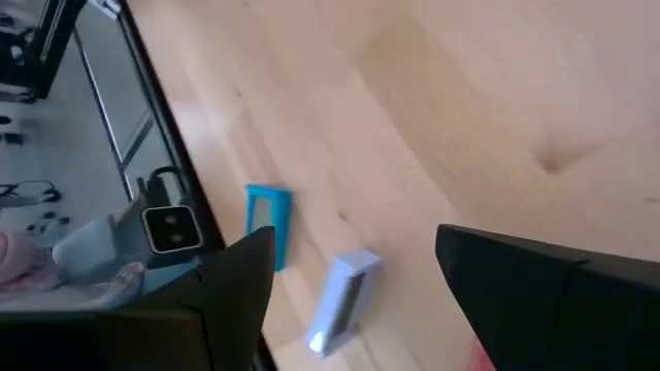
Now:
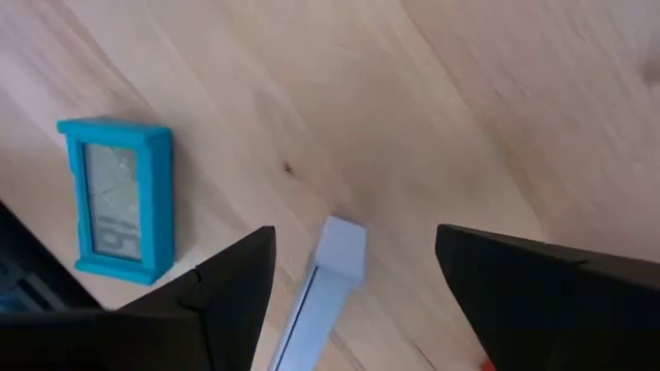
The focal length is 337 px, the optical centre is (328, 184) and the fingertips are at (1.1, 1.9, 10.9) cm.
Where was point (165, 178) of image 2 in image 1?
[285, 218]
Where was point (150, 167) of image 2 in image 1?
[278, 210]
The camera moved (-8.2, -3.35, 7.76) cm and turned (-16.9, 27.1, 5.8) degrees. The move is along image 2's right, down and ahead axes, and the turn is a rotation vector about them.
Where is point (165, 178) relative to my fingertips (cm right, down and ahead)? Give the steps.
In image 1: (285, 218)
Lens distortion: small
Corrected for the turn = (285, 218) rotated by (16.9, -27.1, -5.8) degrees = (94, 127)
Parallax in x = 94 - 165 = -71 px
Pixels from centre = 94 - 328 = -234 px
Depth = (focal length * move right - pixels from centre * move ahead) / parallax = (337 * (-8.2) - (-234) * 7.76) / (-71) = (-2763.4 - (-1815.84)) / (-71) = -947.56 / (-71) = 13.3 cm
Right of the camera = (x - centre x) * depth / focal length = (165 - 328) * 13.3 / 337 = -6.4 cm
Down from the camera = (y - centre y) * depth / focal length = (178 - 184) * 13.3 / 337 = -0.2 cm
Offset = (right, down, depth) - fingertips = (-6.4, -0.2, 13.3) - (1.1, 1.9, 10.9) = (-7.5, -2.1, 2.4) cm
Would closing now pinch that exact spot? no
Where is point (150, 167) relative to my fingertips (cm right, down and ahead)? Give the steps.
In image 1: (278, 210)
Lens distortion: small
Corrected for the turn = (278, 210) rotated by (16.9, -27.1, -5.8) degrees = (81, 118)
Parallax in x = 81 - 150 = -69 px
Pixels from centre = 81 - 328 = -247 px
Depth = (focal length * move right - pixels from centre * move ahead) / parallax = (337 * (-8.2) - (-247) * 7.76) / (-69) = (-2763.4 - (-1916.72)) / (-69) = -846.68 / (-69) = 12.3 cm
Right of the camera = (x - centre x) * depth / focal length = (150 - 328) * 12.3 / 337 = -6.5 cm
Down from the camera = (y - centre y) * depth / focal length = (167 - 184) * 12.3 / 337 = -0.6 cm
Offset = (right, down, depth) - fingertips = (-6.5, -0.6, 12.3) - (1.1, 1.9, 10.9) = (-7.6, -2.5, 1.4) cm
Would closing now pinch that exact spot? no
